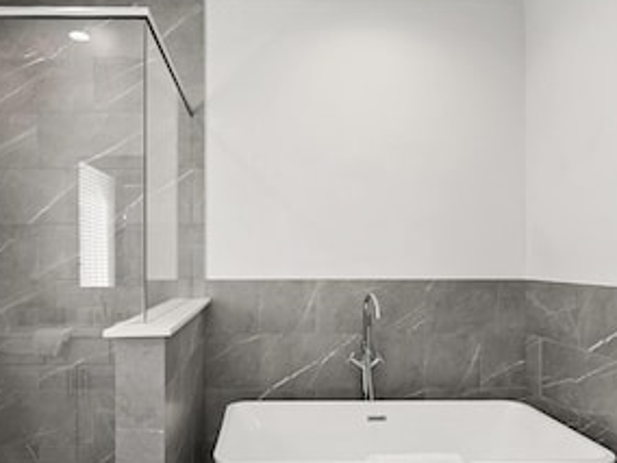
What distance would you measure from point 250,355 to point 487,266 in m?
1.34

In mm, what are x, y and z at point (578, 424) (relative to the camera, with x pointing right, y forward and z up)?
(1189, 3019, -862)

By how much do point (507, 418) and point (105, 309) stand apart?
80.2 inches

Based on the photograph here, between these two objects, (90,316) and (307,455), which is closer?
(90,316)

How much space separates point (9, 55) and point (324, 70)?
1.78 m

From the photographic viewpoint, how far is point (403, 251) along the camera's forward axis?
11.7 ft

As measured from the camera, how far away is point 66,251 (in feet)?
7.15

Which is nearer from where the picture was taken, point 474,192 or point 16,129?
point 16,129

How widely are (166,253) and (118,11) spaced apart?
1.11 metres

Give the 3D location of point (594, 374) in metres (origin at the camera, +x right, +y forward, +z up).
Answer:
(1.20, 2.90, -0.61)

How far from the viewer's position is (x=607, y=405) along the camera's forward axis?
110 inches

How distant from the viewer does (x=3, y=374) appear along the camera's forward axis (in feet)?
7.05

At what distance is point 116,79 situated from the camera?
227 cm

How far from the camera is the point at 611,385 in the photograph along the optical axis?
109 inches

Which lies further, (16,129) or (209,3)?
(209,3)

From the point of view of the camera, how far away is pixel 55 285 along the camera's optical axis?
7.16 ft

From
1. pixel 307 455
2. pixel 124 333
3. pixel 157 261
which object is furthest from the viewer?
pixel 307 455

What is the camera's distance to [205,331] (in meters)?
3.41

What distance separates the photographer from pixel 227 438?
2.67 meters

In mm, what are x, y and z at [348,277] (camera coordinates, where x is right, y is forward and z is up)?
(201, 3530, -244)

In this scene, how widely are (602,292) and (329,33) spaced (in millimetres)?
1852

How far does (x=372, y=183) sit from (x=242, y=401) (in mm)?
1326

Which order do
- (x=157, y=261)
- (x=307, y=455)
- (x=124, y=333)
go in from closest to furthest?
(x=124, y=333) → (x=157, y=261) → (x=307, y=455)
